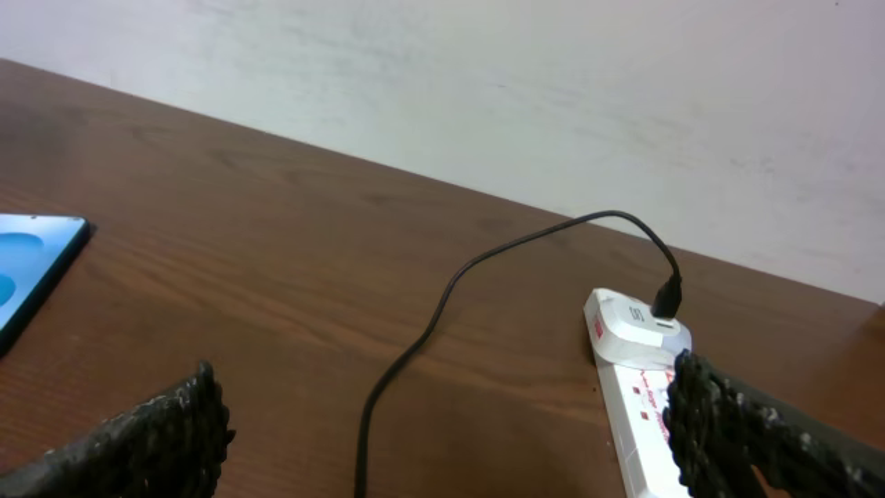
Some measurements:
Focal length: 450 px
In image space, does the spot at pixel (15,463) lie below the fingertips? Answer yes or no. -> Yes.
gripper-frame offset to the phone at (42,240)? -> Left 29.6 centimetres, then down 6.1 centimetres, then forward 22.9 centimetres.
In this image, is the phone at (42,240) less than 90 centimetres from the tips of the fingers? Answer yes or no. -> Yes.
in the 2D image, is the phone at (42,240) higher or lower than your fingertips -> Higher.
